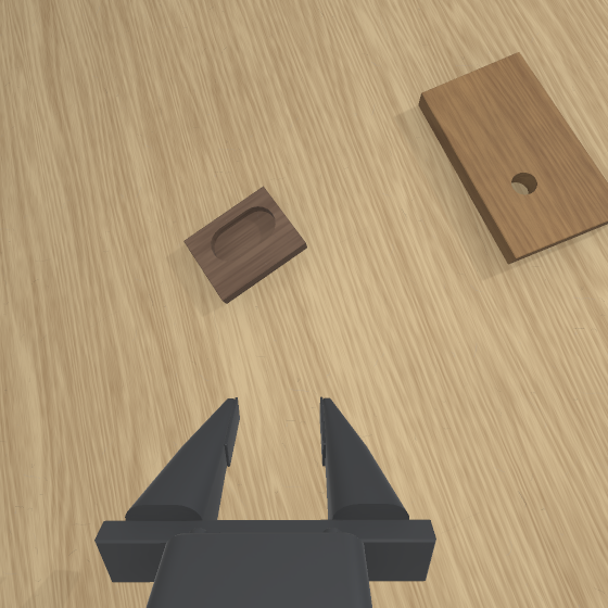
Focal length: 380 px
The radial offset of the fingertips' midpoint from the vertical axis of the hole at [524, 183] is 198 mm.
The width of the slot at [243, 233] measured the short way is 27 mm.
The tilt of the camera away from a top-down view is 14 deg.
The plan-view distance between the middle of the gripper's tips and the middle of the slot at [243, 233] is 120 mm.
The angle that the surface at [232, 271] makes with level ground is 0 deg.
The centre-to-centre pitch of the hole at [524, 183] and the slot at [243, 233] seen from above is 187 mm.
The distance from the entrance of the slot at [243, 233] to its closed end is 7 mm.
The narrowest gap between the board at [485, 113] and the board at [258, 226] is 116 mm.
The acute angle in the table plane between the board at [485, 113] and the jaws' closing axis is 69 deg.
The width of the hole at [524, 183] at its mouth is 16 mm.
